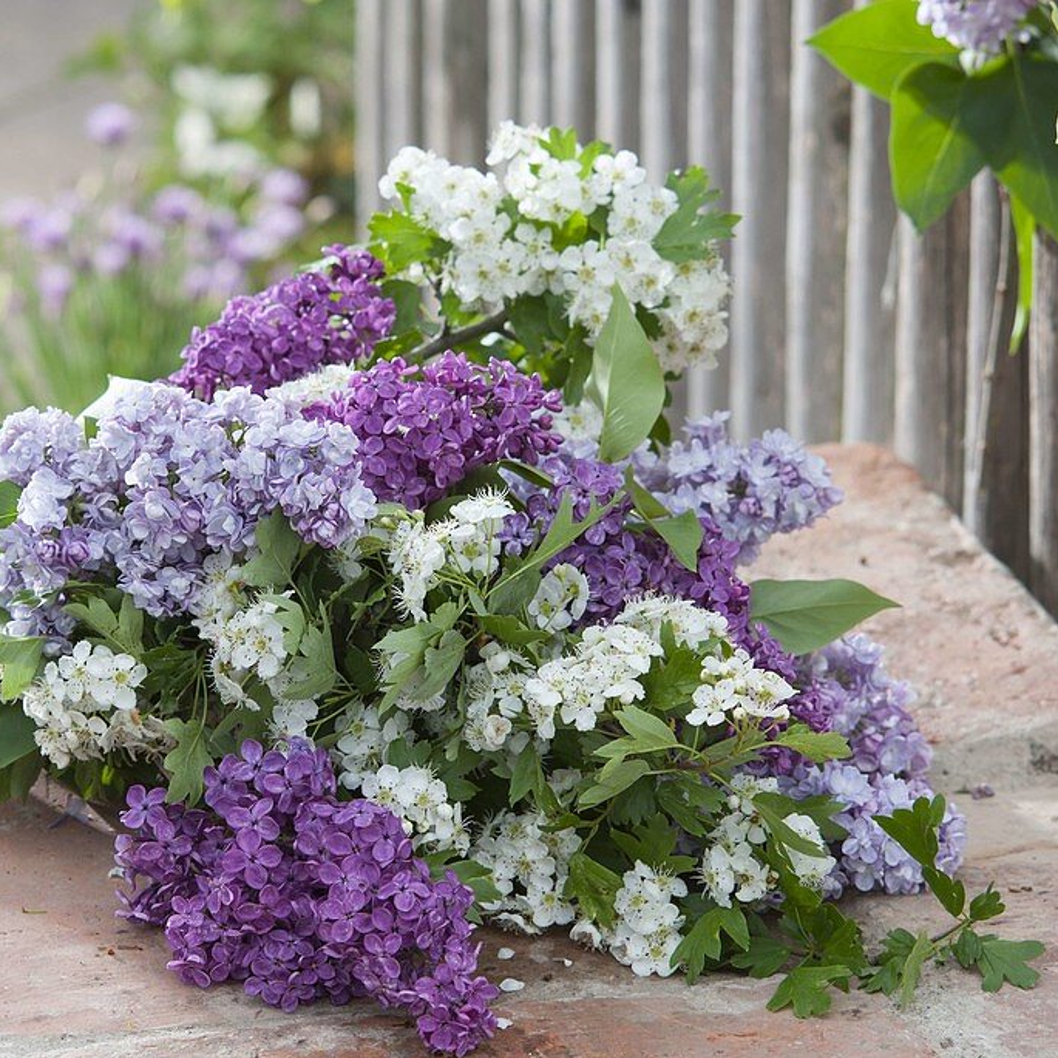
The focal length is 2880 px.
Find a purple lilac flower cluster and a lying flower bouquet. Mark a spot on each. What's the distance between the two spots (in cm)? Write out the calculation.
Purple lilac flower cluster: at (164, 493), depth ≈ 99.5 cm
Lying flower bouquet: at (391, 626), depth ≈ 104.1 cm
Difference in the image plane ≈ 9.3 cm
Depth difference = 104.1 − 99.5 = 4.6 cm
Distance = √(difference in the image plane² + depth difference²) = √(9.3² + 4.6²) = 10.4 cm
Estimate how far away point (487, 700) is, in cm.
101.6
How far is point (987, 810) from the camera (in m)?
1.165
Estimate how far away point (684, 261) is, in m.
1.125
